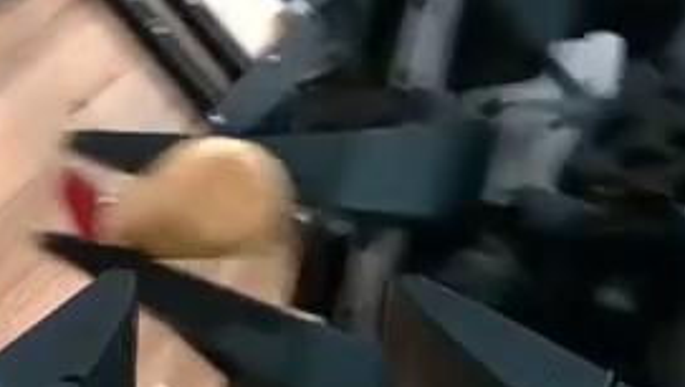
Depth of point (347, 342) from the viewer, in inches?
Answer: 6.9 inches.
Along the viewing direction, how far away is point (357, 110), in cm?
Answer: 20.7 centimeters.
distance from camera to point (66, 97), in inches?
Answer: 23.3 inches.
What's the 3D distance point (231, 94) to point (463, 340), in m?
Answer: 0.620 meters.
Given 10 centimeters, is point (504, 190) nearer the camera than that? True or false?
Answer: False.
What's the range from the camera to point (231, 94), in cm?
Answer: 68.9 centimeters.
